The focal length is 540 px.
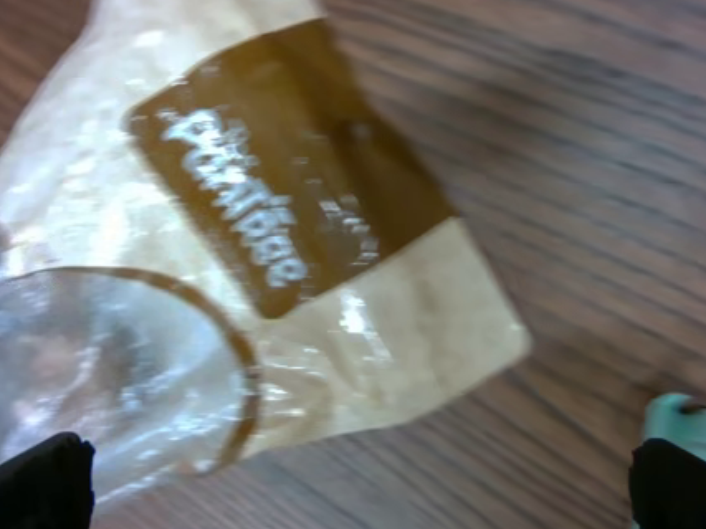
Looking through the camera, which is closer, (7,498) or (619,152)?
(7,498)

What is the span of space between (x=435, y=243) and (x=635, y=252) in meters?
0.05

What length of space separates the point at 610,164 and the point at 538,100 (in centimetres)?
2.6

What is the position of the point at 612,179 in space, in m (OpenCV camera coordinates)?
(0.069, -0.023, 0.140)

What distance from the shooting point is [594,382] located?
148mm

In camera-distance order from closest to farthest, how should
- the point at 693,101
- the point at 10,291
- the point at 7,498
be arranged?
the point at 7,498
the point at 693,101
the point at 10,291

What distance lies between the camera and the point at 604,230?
0.14 metres

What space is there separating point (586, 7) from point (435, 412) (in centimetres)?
12.0

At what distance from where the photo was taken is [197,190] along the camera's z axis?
14.7cm

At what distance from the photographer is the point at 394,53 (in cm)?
15.1

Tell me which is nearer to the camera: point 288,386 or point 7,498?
point 7,498

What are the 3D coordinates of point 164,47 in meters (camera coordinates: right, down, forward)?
(-0.049, -0.057, 0.142)

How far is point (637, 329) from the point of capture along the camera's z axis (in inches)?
5.62

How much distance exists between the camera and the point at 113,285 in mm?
151

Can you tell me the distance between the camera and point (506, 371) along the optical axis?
0.15 metres

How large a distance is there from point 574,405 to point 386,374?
0.179 ft

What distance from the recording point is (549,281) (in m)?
0.15

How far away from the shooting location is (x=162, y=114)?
0.14 metres

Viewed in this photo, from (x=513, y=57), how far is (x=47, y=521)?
0.472ft

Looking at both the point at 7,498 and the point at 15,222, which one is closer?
the point at 7,498

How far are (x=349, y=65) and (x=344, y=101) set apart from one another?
1.3 cm

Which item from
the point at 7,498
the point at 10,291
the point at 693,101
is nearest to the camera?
the point at 7,498

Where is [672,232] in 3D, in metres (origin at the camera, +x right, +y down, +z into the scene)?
(0.084, -0.009, 0.138)
